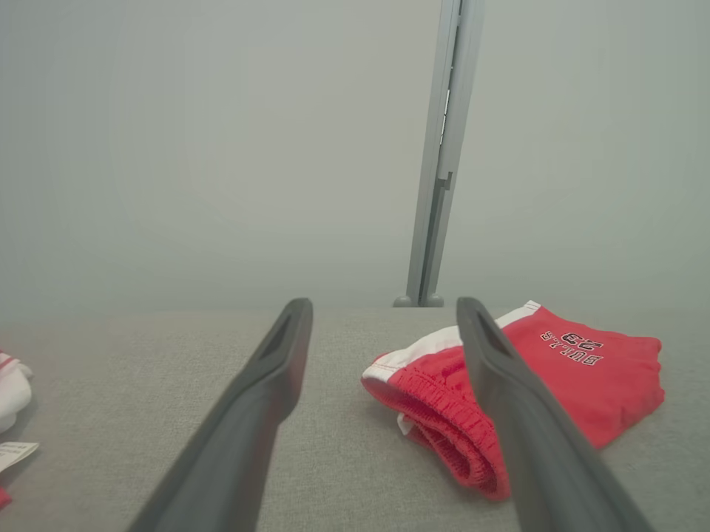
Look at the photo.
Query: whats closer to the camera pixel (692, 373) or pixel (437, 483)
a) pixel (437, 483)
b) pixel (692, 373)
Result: a)
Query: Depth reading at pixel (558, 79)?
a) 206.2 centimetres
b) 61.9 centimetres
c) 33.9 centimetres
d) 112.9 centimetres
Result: b)
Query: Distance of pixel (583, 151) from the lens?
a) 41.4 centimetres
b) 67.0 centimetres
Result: b)
